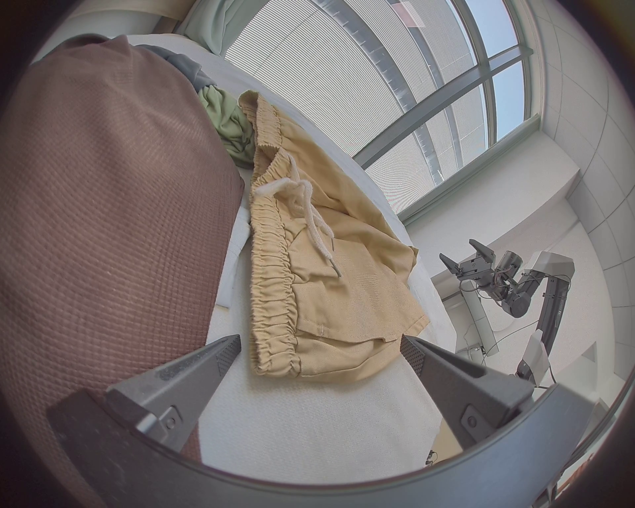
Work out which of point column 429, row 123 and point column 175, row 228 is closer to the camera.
Point column 175, row 228
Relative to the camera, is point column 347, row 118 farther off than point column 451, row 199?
No
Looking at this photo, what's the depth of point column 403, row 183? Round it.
164 cm
